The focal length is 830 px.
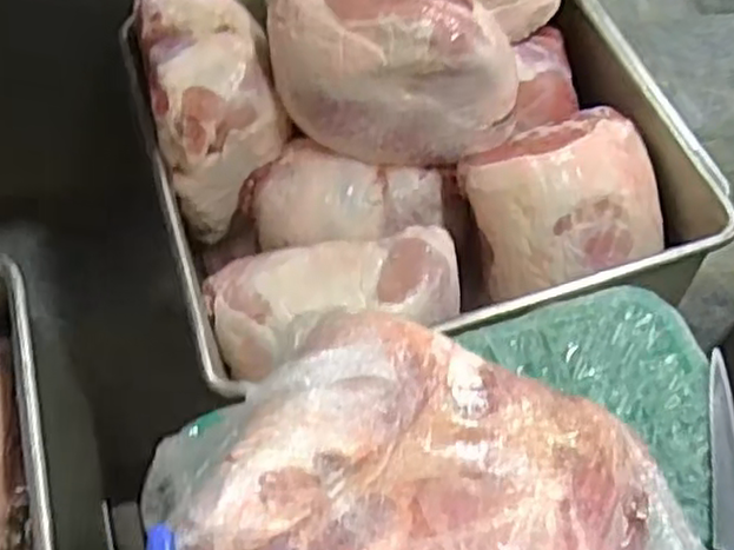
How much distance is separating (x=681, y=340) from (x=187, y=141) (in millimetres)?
608

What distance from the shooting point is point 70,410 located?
105.2 centimetres

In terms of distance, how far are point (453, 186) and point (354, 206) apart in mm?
138

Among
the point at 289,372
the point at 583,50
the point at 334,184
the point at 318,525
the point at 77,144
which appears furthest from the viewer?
the point at 77,144

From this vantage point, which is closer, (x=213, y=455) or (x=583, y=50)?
(x=213, y=455)

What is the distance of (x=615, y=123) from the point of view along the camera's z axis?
3.438 feet

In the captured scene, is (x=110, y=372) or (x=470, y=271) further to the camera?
(x=110, y=372)

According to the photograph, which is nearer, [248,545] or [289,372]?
[248,545]

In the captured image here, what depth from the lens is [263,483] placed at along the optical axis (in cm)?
56.8

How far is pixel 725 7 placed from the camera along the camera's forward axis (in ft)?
6.892

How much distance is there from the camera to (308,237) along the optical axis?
1.069 m

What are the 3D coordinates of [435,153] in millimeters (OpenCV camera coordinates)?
(88, -157, 1065)

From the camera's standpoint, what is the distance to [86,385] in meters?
1.592

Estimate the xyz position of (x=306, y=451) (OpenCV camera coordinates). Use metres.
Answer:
(-0.042, 0.124, 0.582)

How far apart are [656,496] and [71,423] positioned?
0.732 m

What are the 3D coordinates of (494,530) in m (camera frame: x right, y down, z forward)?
(0.086, 0.172, 0.556)

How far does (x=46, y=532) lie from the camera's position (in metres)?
0.771

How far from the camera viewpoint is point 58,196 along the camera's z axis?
5.094 ft

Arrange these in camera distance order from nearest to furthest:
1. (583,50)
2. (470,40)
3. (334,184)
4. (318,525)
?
1. (318,525)
2. (470,40)
3. (334,184)
4. (583,50)

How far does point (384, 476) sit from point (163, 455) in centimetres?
26.1

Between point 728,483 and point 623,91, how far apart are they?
58.3cm

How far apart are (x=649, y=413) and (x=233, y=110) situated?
596 millimetres

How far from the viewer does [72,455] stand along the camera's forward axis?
3.283 ft
